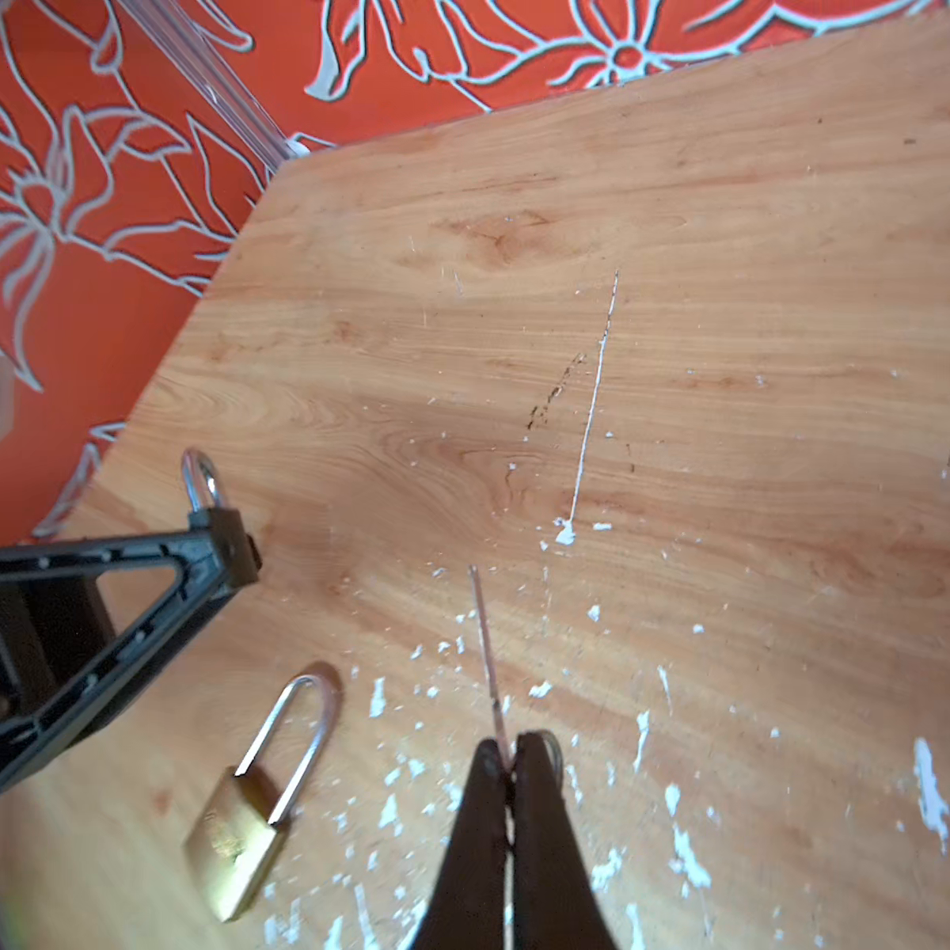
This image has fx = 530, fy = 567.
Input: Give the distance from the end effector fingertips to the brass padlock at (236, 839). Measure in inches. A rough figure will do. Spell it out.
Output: Twelve inches.
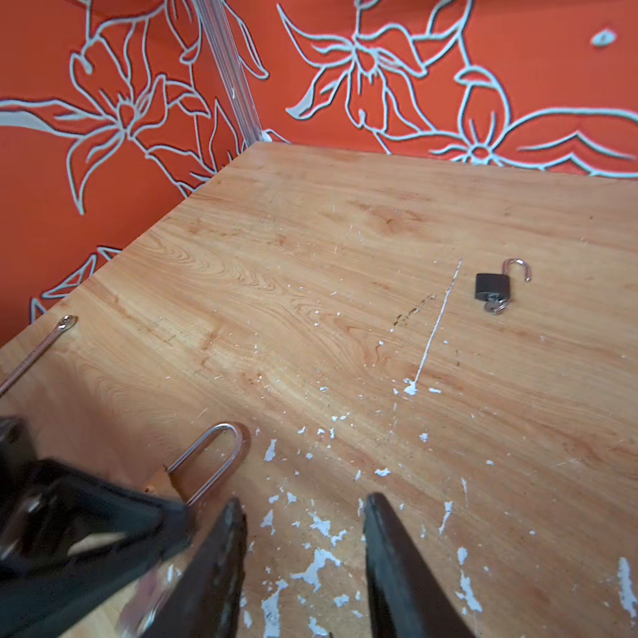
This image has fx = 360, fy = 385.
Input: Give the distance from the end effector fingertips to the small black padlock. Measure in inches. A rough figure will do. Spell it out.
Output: Thirteen inches.
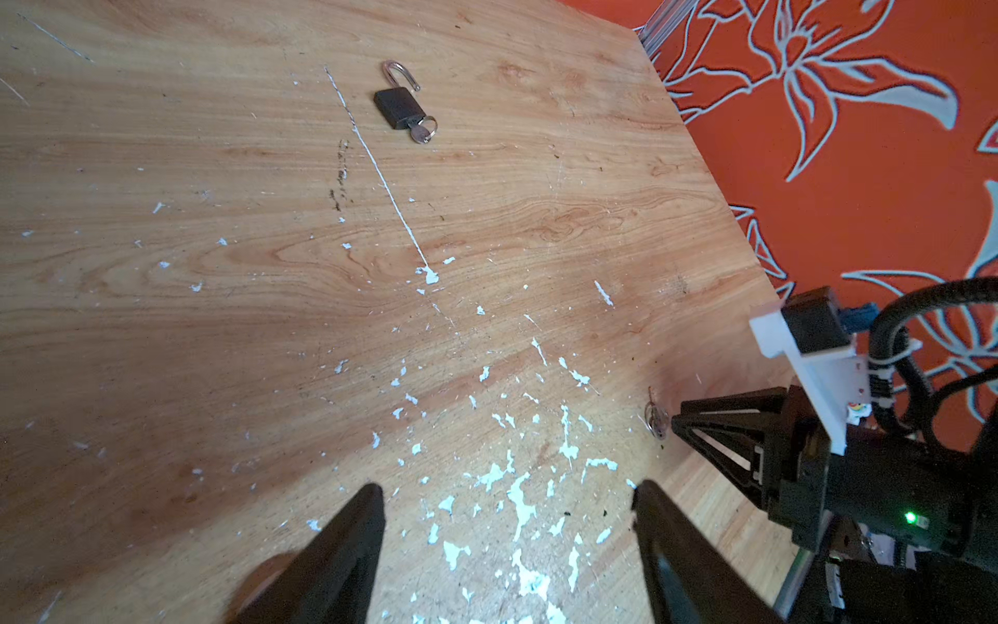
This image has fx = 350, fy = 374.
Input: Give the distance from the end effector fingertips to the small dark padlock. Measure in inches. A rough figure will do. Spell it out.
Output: Eleven inches.
